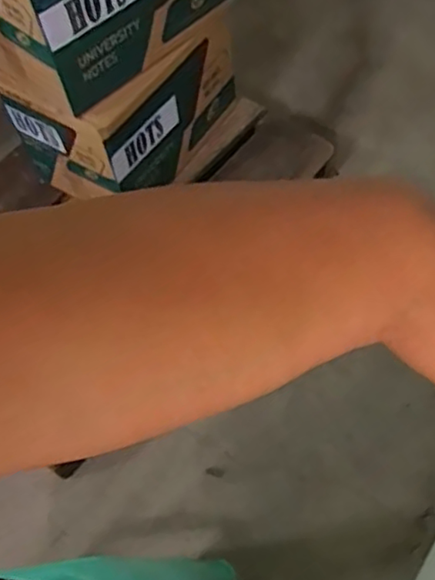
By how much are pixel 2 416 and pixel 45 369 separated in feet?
0.048

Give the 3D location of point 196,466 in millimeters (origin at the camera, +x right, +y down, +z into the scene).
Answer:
(-36, 364, 1236)

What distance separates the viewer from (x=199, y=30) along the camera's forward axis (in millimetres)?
1307

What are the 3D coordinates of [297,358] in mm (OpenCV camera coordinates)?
(28, 24, 201)

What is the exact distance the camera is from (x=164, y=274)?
17.4 cm

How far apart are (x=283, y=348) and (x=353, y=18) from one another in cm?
196.0

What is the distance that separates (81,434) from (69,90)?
3.600ft

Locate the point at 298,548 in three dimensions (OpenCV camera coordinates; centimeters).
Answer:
(16.3, 50.8, 115.1)

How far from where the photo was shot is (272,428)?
1.258 metres

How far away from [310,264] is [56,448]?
0.316 ft

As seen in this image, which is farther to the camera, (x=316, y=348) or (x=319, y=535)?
(x=319, y=535)

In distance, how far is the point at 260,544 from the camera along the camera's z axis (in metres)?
1.164

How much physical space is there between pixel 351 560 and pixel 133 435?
1091 millimetres

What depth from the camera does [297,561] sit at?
1138mm

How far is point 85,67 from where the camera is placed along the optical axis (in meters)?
1.130

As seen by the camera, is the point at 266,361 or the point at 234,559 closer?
the point at 266,361

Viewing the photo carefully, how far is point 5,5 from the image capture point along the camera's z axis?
1.029 metres

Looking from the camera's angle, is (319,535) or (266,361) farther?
(319,535)

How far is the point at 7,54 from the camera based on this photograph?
1.190 metres

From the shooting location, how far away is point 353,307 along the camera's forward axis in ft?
0.674

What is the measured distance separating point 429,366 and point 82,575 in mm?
542
